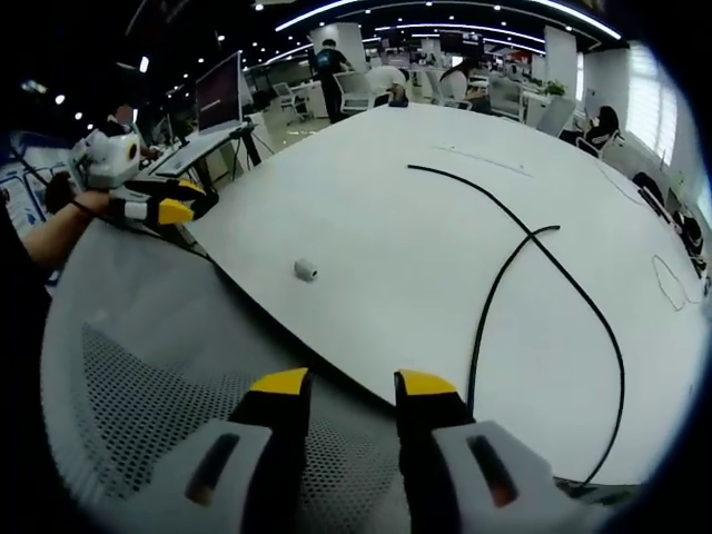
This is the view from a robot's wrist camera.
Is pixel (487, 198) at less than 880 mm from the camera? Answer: Yep.
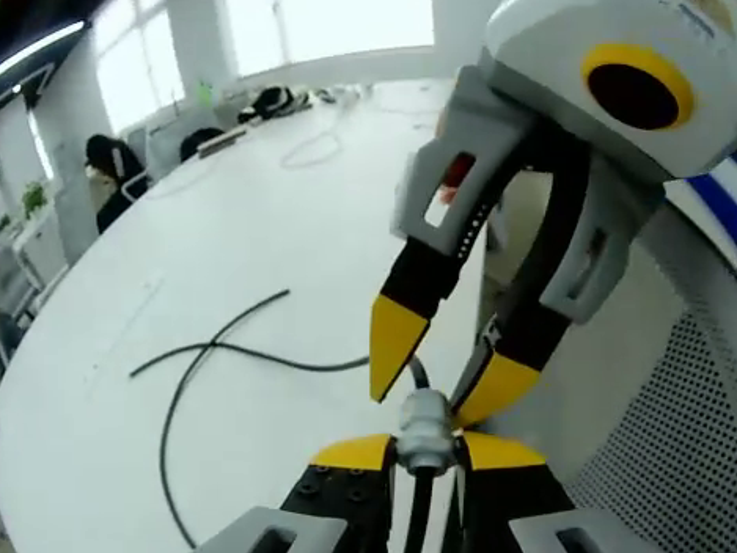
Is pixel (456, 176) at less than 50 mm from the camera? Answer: Nope.
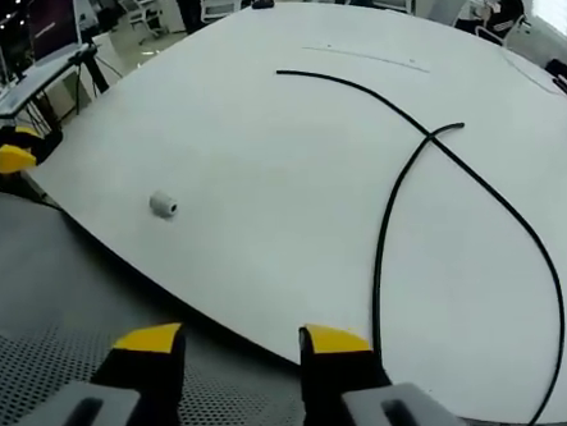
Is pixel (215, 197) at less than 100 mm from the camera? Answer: Nope.
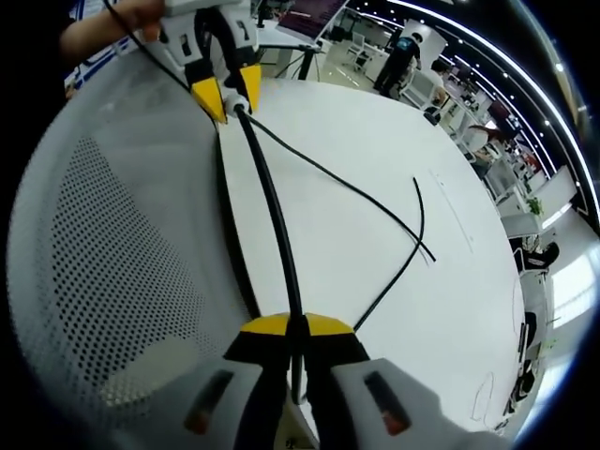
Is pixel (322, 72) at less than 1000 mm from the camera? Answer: Nope.
